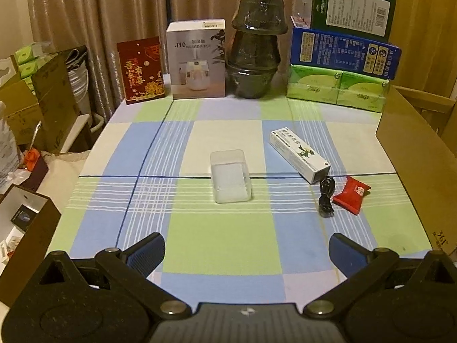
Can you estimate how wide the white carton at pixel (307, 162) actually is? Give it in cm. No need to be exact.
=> The real width of the white carton at pixel (307, 162) is roughly 5 cm.
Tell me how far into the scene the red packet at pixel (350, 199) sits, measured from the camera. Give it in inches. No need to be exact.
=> From the lens, the red packet at pixel (350, 199) is about 14 in away.
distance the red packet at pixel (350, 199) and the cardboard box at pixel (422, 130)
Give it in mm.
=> The actual distance between the red packet at pixel (350, 199) and the cardboard box at pixel (422, 130) is close to 166 mm.
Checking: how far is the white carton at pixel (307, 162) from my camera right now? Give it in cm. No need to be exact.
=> From where the picture was taken, the white carton at pixel (307, 162) is about 39 cm away.
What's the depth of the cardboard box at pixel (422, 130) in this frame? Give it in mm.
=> The distance between the lens and the cardboard box at pixel (422, 130) is 330 mm.
